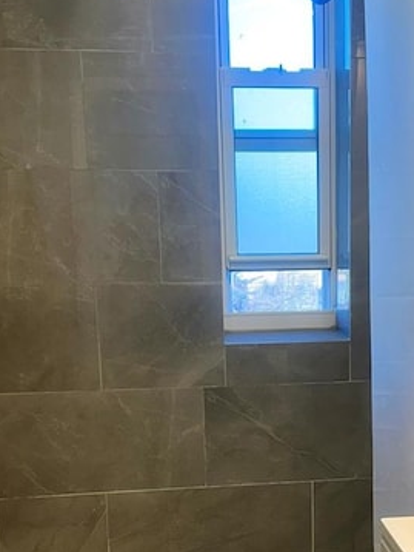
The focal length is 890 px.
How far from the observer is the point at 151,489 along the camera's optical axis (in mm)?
2619

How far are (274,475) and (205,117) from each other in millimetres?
1043

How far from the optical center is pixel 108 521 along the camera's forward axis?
2621 mm

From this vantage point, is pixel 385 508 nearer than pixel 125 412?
Yes

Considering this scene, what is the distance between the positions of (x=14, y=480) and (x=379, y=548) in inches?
45.9

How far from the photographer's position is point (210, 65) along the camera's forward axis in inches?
100

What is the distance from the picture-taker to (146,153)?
8.36 feet

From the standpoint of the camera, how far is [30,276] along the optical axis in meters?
2.58

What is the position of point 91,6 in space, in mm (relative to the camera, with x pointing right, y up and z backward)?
(-296, 701, -2534)

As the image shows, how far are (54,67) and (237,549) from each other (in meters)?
1.46

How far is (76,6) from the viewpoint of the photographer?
99.7 inches

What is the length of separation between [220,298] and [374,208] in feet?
2.32

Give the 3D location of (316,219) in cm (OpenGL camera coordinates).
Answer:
(34, 17, -278)

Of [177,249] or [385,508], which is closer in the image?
[385,508]

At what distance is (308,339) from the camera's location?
262cm

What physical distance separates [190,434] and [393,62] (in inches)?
47.6

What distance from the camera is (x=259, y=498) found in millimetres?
2629

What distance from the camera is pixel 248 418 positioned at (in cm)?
261

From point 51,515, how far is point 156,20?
141cm

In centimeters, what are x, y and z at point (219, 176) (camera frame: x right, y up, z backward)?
(4, 27, -257)
